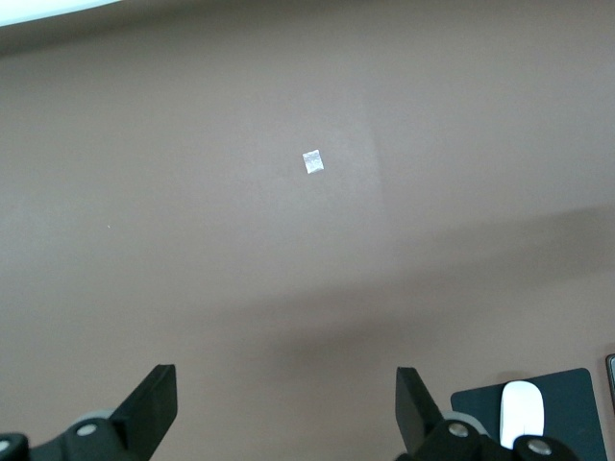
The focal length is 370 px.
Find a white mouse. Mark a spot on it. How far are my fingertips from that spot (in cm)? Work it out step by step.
Where the fingertips would meet: pixel (287, 375), depth: about 16.4 cm
White mouse: pixel (522, 417), depth: about 53.2 cm
Forward = object depth - fingertip depth = 53.2 - 16.4 = 36.8 cm
Right of the fingertips: about 31.6 cm
Down from the fingertips: about 20.1 cm
Distance = sqrt(forward^2 + right^2 + down^2) = sqrt(36.8^2 + 31.6^2 + 20.1^2) = 52.5 cm
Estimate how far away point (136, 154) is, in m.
0.551
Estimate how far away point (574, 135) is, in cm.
52.5
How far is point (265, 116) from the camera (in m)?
0.540
